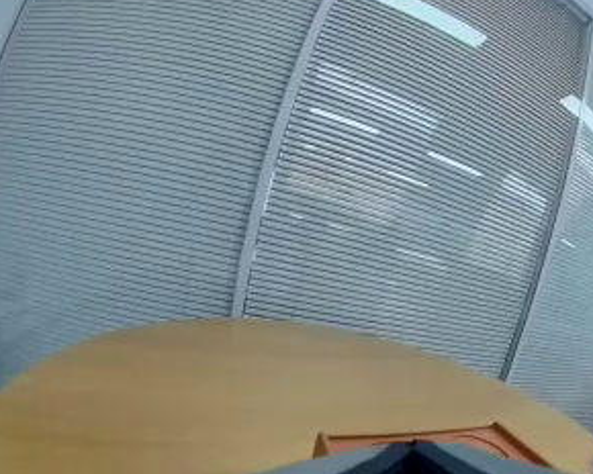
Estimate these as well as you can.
Point <330, 285> lies at roughly 0.987 metres from the camera.
Point <567, 372> lies at roughly 1.007 metres from the camera.
Point <483, 215> lies at roughly 0.976 metres from the camera.
Point <367, 315> lies at roughly 0.994 metres from the camera.
Point <418, 366> lies at roughly 0.680 metres from the camera.
Point <250, 78> lies at roughly 0.961 metres from the camera.
From the lens, point <254, 74> is about 0.960 metres away.
Measured point to point, point <567, 372> and point <254, 74> are 1.830 metres apart.
